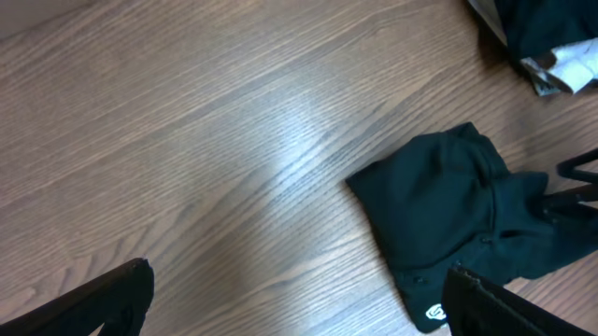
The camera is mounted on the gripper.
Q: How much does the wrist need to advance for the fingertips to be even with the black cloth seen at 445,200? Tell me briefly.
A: 199 mm forward.
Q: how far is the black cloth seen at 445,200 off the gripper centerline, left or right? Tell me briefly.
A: Something like 152 mm to the right.
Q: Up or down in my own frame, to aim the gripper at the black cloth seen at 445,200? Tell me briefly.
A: Move down.
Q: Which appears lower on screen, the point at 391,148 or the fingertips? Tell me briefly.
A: In the frame, the fingertips appear lower than the point at 391,148.
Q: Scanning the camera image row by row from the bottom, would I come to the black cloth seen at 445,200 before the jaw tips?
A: No.
